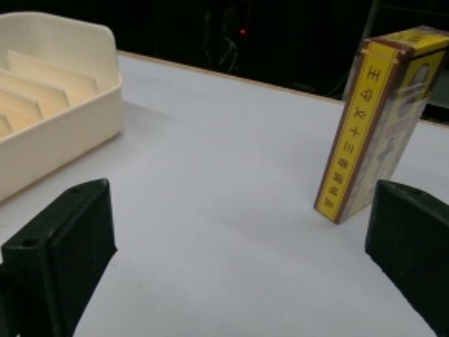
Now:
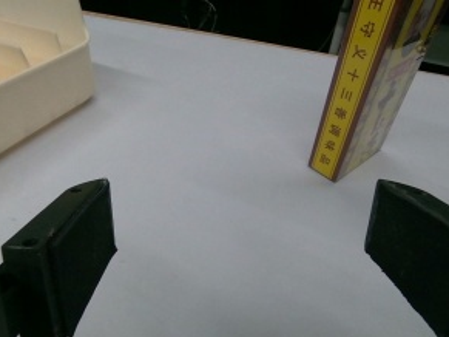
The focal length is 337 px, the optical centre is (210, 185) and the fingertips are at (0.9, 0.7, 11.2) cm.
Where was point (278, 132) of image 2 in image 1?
[287, 174]
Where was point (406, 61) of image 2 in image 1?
[403, 120]
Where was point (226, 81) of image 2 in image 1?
[241, 123]
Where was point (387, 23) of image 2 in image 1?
[383, 91]
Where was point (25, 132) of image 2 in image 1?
[59, 162]
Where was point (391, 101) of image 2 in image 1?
[390, 154]
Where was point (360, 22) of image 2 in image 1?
[360, 88]
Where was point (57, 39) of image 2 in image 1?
[95, 83]
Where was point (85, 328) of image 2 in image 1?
out of view
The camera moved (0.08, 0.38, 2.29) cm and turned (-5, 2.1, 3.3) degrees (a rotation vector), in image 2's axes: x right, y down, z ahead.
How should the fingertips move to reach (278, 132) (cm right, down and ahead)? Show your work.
Same point in image 1: (287, 174)
Lens distortion: small
Corrected for the turn = (287, 174) rotated by (5, -2.1, -3.3) degrees = (273, 141)
Parallax in y = 141 - 132 = 9 px, too small to triangulate
Depth by eye ≈ 26.4 cm
Right of the camera = (x - centre x) · depth / focal length = (278 - 210) · 26.4 / 337 = 5.3 cm
Down from the camera = (y - centre y) · depth / focal length = (132 - 185) · 26.4 / 337 = -4.2 cm
Offset = (right, down, depth) - fingertips = (5.3, -4.2, 26.4) - (0.9, 0.7, 11.2) = (4.4, -4.9, 15.2) cm
Is that point where the fingertips would close? no
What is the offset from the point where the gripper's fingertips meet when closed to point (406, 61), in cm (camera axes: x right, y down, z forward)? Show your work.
Same point in image 1: (403, 120)
Lens distortion: small
Corrected for the turn = (403, 120) rotated by (5, -2.1, -3.3) degrees = (386, 80)
Parallax in x = 386 - 406 = -20 px
Pixels from centre = 386 - 210 = 176 px
Depth = (focal length · move right - pixels from centre · move ahead) / parallax = (337 · 0.08 - 176 · 2.29) / (-20) = (26.96 - 403.04) / (-20) = -376.08 / (-20) = 18.8 cm
Right of the camera = (x - centre x) · depth / focal length = (406 - 210) · 18.8 / 337 = 10.9 cm
Down from the camera = (y - centre y) · depth / focal length = (61 - 185) · 18.8 / 337 = -6.9 cm
Offset = (right, down, depth) - fingertips = (10.9, -6.9, 18.8) - (0.9, 0.7, 11.2) = (10.0, -7.6, 7.6) cm
Is that point where the fingertips would close? no
